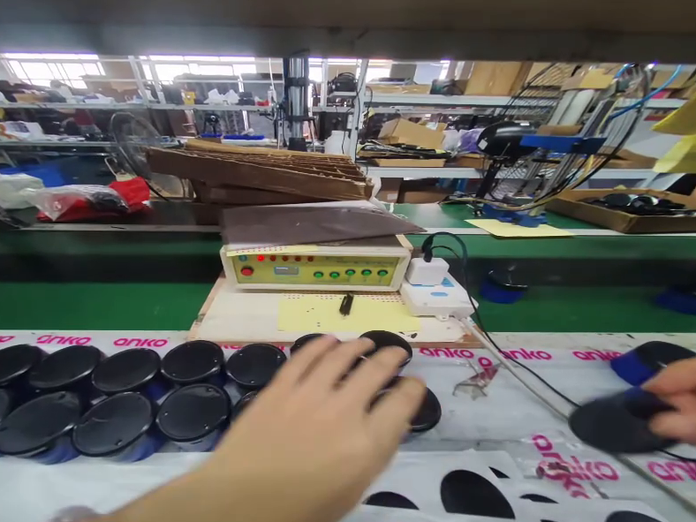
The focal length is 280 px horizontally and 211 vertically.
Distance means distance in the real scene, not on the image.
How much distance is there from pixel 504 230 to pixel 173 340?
0.82 meters

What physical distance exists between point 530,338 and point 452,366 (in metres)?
0.14

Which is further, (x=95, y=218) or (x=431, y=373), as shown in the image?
(x=95, y=218)

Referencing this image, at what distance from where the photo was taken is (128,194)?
29.90 inches

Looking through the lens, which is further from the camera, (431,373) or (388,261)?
(388,261)

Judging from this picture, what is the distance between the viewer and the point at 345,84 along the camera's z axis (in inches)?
64.22

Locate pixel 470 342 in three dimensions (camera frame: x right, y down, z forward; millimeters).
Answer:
(151, 137, 362)

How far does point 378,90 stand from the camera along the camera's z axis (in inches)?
63.81

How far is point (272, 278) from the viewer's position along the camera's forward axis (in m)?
0.40

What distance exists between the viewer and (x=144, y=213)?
0.77m

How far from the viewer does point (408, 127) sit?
6.185ft

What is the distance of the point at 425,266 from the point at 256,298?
9.89 inches

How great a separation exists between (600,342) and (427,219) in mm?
1463

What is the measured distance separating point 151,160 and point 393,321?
61.4cm

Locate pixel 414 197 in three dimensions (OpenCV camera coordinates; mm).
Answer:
(580, -752, 2709)

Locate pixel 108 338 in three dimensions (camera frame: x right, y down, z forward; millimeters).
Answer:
(-307, 131, 302)

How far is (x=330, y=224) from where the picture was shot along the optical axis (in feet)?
1.45

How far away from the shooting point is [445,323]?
0.38 meters

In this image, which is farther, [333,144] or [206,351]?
[333,144]

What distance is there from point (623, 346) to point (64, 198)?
115.4 cm

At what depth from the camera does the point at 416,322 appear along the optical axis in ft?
1.25

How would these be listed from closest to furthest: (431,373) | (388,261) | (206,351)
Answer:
(206,351)
(431,373)
(388,261)

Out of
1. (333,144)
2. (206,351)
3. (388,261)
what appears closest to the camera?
(206,351)
